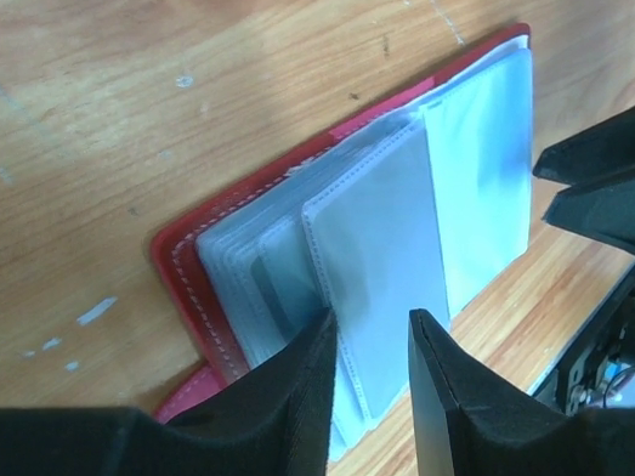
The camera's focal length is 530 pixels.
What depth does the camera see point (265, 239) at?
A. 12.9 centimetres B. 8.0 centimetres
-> A
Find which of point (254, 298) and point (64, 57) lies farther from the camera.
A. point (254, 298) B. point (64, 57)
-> A
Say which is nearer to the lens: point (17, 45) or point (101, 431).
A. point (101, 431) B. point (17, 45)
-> A
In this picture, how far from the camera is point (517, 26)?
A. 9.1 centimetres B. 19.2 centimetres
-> B
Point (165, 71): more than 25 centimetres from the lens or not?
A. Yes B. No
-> B
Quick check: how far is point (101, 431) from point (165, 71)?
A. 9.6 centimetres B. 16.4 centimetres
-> A
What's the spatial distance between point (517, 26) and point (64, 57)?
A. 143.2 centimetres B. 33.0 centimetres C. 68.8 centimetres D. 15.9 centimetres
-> D
